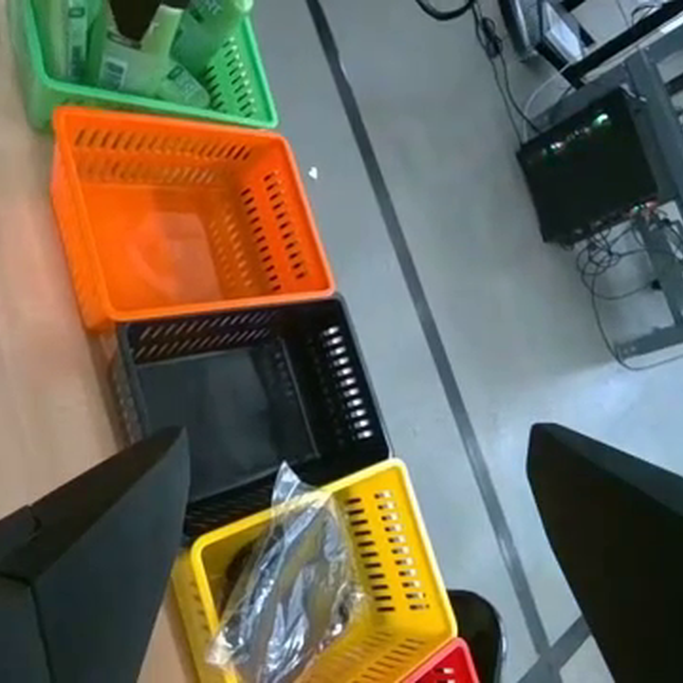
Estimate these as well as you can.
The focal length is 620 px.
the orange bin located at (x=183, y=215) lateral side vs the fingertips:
Left.
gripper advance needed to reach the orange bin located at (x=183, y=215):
303 millimetres.
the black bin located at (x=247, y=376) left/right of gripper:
Left.
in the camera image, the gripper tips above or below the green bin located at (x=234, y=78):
Below.
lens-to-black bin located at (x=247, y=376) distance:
390 millimetres.
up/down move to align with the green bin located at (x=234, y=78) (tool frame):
Up 76 millimetres.
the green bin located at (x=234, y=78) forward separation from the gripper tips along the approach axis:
352 millimetres.
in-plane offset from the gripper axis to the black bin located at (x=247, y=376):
Left 52 millimetres, down 103 millimetres.
